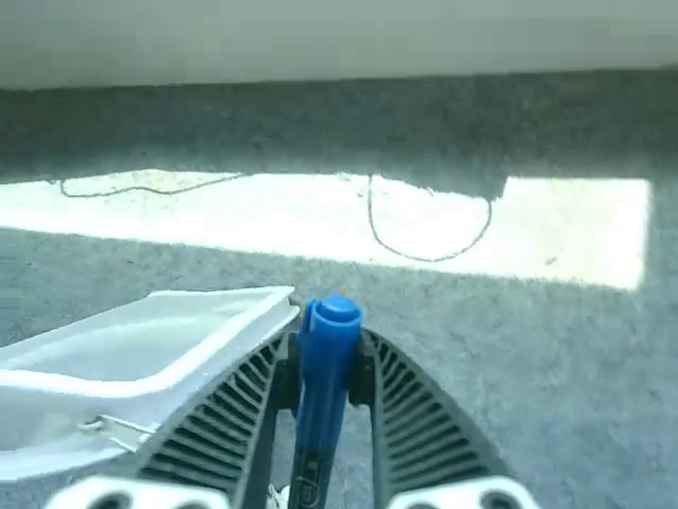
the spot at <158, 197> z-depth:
44.1 cm
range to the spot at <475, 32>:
39.3 cm
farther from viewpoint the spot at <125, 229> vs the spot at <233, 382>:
the spot at <125, 229>
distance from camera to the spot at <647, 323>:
30.9 cm
